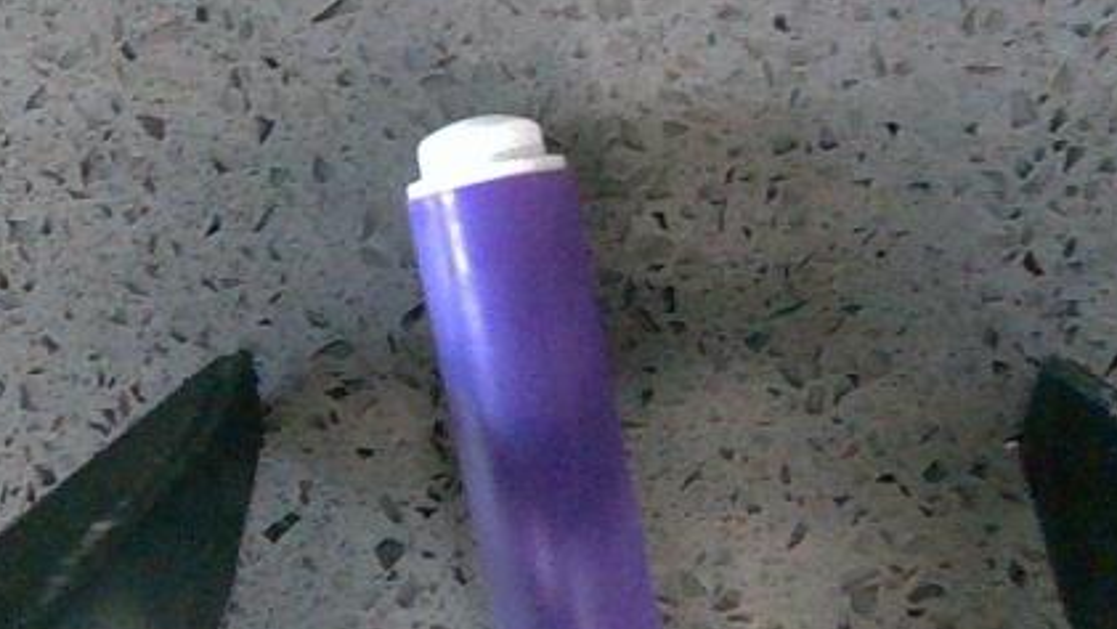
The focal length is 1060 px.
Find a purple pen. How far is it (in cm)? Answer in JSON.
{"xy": [492, 203], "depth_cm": 9.0}
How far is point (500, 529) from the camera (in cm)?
9.1
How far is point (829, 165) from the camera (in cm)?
10.2
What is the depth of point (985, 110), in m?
0.102
